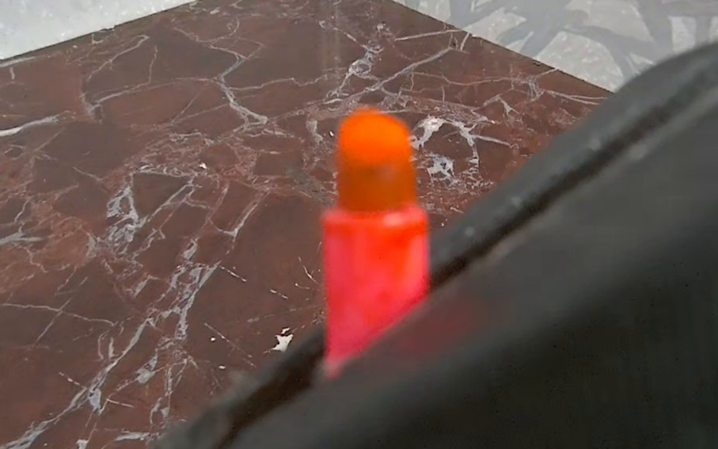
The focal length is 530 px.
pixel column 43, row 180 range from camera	39.3 centimetres
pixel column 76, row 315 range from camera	31.0 centimetres
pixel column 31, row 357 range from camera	29.1 centimetres
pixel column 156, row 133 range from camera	43.6 centimetres
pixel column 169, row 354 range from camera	29.2 centimetres
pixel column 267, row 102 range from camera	47.4 centimetres
